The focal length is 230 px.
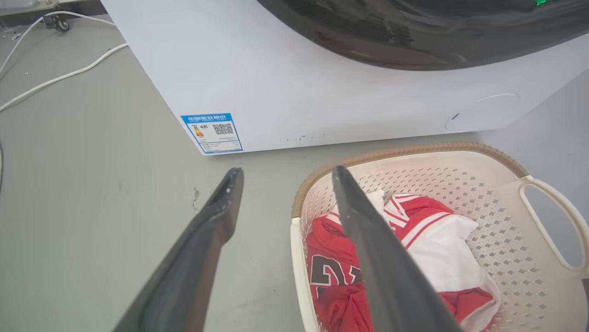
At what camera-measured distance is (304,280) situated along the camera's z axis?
20.2cm

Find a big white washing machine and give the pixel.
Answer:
(285,83)

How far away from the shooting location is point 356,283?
11.96 inches

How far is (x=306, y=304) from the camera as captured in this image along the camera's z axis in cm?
19.6
